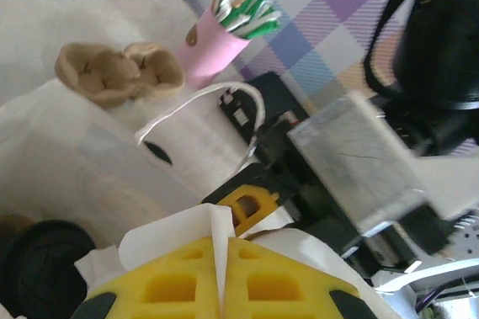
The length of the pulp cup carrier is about 8.5 inches.
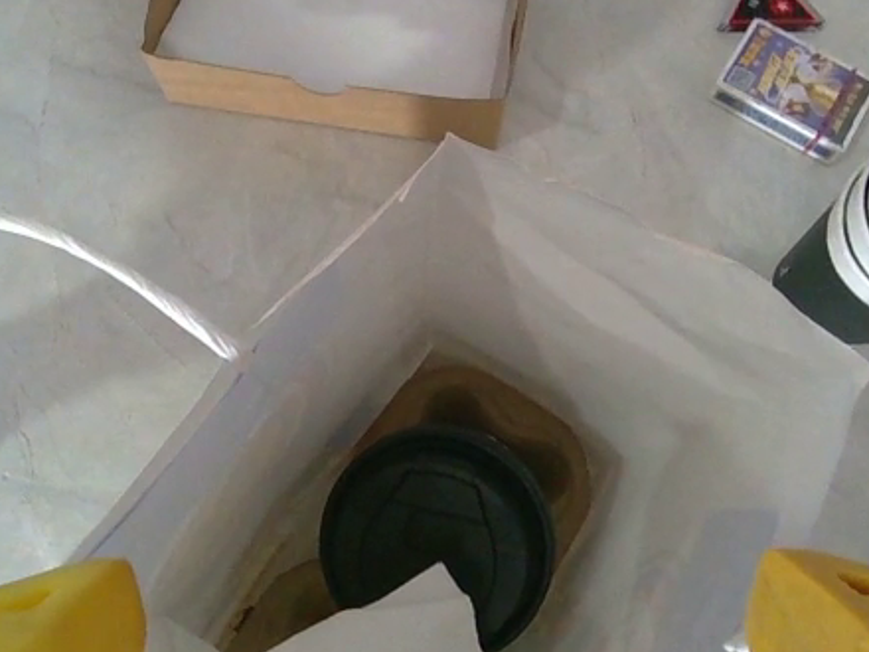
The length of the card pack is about 3.5 inches.
